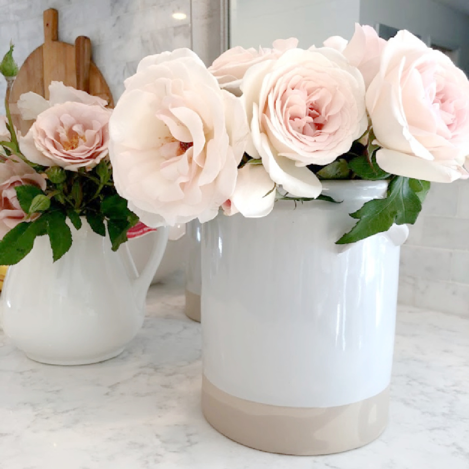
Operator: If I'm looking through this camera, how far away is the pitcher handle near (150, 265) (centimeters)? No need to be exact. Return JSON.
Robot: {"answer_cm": 73}
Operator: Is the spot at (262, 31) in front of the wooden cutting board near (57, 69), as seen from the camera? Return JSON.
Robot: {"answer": true}
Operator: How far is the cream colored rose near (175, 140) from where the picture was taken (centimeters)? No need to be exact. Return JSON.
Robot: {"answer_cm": 50}
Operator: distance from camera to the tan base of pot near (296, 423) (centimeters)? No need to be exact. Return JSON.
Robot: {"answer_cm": 55}
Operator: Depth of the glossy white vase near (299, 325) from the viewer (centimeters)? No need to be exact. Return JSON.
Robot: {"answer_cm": 54}
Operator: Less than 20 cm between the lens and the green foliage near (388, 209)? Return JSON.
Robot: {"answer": false}
